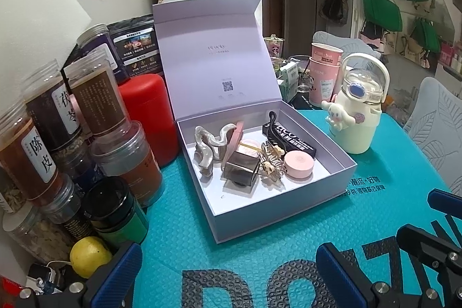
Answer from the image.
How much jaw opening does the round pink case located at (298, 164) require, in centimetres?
~4.8 cm.
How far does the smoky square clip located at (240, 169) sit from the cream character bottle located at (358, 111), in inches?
~9.1 in.
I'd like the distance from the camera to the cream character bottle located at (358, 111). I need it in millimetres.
~294 mm.
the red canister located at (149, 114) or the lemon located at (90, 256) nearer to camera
The lemon.
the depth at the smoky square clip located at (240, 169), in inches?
~11.7 in.
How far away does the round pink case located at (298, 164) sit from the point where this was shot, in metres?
~0.313 m.
